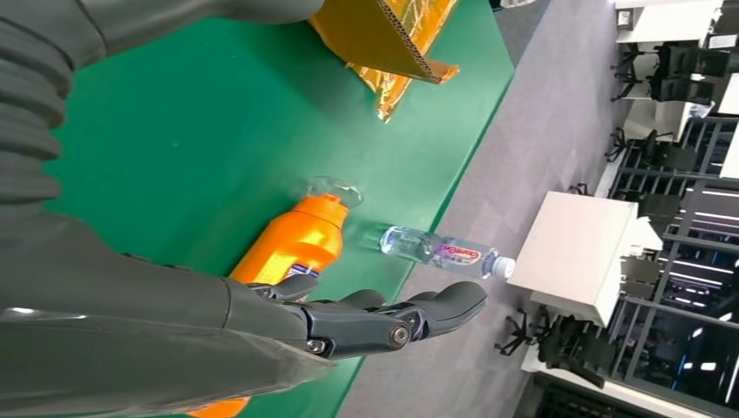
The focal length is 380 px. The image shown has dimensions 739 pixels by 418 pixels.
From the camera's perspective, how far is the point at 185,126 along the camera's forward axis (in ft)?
1.080

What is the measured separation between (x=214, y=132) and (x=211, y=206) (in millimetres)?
71

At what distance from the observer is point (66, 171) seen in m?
0.276

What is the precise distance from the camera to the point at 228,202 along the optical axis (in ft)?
1.242

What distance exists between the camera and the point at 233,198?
381 mm

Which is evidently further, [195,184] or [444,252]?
[444,252]

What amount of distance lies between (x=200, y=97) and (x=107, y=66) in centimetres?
7.2

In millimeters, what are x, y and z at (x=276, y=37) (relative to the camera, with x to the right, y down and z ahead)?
(-92, -176, 373)

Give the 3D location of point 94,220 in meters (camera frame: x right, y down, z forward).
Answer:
(-0.218, 0.006, 0.296)

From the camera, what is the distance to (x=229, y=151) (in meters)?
0.365

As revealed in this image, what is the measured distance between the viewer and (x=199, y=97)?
332 millimetres

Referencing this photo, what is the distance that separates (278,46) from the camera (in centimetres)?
37.7

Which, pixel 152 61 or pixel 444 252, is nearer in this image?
pixel 152 61

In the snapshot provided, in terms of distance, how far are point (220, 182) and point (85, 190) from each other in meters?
0.109

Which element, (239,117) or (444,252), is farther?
(444,252)

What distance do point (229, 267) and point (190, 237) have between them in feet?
0.189

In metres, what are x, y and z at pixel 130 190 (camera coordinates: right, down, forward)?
(-0.198, -0.019, 0.310)

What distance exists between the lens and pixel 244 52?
352 millimetres

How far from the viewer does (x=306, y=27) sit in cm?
39.5

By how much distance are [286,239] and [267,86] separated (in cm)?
15.7

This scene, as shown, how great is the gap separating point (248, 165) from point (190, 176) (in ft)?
0.197
